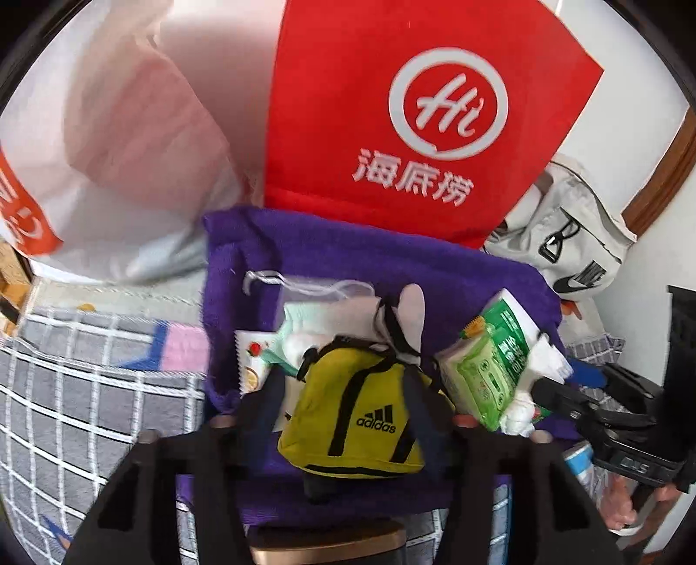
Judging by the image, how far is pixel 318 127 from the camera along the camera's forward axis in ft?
0.484

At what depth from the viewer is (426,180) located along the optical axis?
18.3 cm

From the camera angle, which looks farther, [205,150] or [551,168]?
[551,168]

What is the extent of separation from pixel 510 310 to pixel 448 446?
0.611 feet

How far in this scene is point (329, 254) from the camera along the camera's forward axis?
21.8cm

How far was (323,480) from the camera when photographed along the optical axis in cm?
12.9

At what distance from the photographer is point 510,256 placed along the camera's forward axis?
27.8cm

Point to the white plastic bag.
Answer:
(130, 130)

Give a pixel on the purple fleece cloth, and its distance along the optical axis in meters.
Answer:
(391, 260), 0.234 meters

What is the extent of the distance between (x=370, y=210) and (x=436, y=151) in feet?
0.243

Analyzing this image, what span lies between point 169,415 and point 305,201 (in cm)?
18.9

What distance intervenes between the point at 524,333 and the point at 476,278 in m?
0.079

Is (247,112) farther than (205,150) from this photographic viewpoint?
Yes

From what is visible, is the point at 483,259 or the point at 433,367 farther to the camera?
the point at 483,259

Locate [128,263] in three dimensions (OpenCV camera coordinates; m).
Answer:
(-0.151, -0.027, 0.141)

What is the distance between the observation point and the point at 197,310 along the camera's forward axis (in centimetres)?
18.2

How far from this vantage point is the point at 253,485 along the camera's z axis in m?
0.123

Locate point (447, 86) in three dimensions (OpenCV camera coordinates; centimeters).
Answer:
(6.4, -13.3, 11.5)

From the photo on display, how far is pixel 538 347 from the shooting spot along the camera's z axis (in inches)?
7.00
